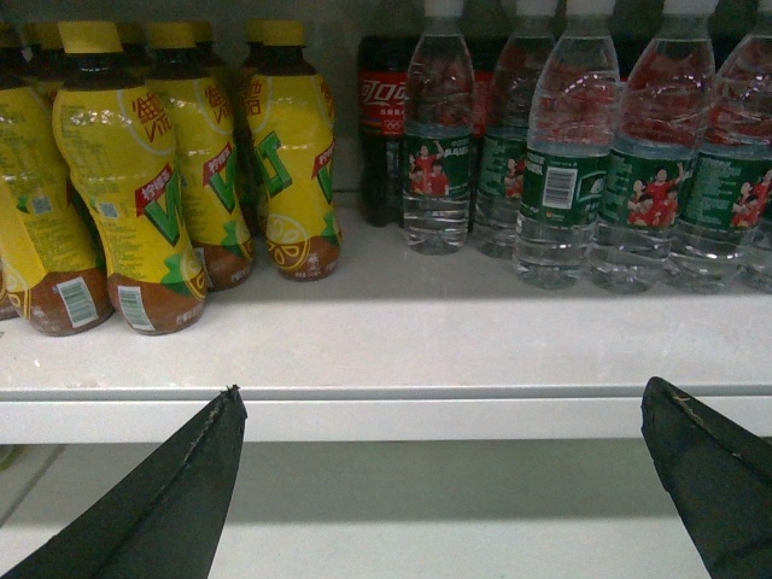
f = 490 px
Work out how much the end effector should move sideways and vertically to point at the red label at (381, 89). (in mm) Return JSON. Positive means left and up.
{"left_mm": 20, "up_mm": 14}
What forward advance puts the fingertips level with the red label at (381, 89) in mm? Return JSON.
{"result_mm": 421}
